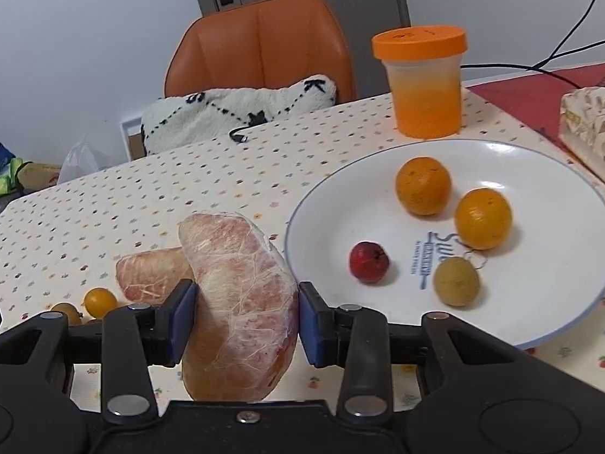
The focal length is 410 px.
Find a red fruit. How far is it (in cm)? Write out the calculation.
Location: (369, 261)
Edge pixels: (355, 277), (382, 247)
Size in the image = sqrt((382 - 355)^2 + (277 - 247)^2) = 40 px
Actual size: about 2.4 cm
Distance from the camera = focal length * actual size / size in the image = 410 * 2.4 / 40 = 24.6 cm
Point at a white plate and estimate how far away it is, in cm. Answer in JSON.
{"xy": [534, 321], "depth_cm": 15.4}
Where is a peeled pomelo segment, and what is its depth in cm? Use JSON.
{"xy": [239, 299], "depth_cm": 12.5}
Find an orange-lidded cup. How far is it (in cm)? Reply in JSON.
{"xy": [425, 81], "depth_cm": 36.1}
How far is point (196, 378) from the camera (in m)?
0.115
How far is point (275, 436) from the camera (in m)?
0.051
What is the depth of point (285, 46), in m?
0.907
